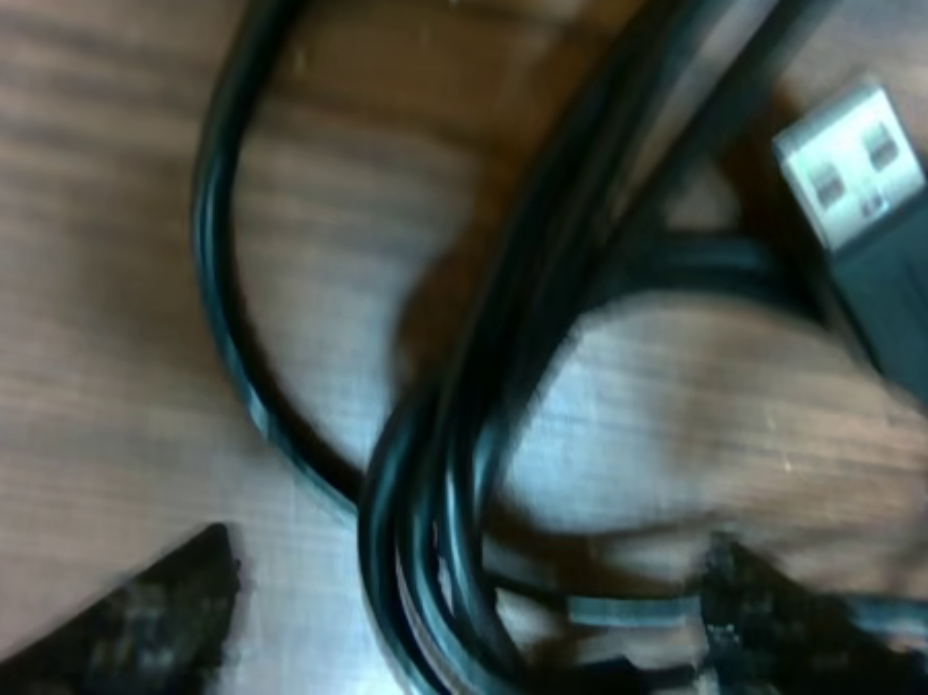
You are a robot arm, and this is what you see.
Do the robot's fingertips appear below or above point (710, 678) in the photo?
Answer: The robot's fingertips appear above point (710, 678) in the photo.
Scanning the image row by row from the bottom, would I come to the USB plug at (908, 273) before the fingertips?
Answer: No.
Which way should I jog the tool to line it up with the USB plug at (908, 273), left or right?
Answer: I'd say right.
